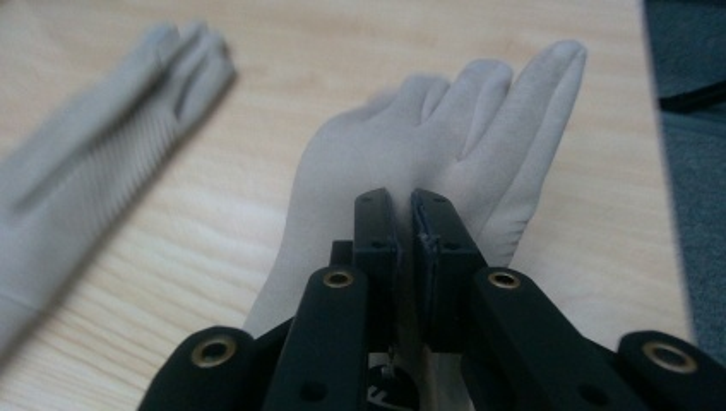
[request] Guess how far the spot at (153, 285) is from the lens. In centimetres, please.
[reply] It's about 15.5 centimetres away.
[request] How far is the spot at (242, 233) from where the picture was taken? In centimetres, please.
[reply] Somewhere near 16.8 centimetres.
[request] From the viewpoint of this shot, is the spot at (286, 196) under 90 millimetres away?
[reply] No
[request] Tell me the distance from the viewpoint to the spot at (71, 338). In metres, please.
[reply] 0.144 metres.
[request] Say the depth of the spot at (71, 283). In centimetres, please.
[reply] Roughly 15.7 centimetres.
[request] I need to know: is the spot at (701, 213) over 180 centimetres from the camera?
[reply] No
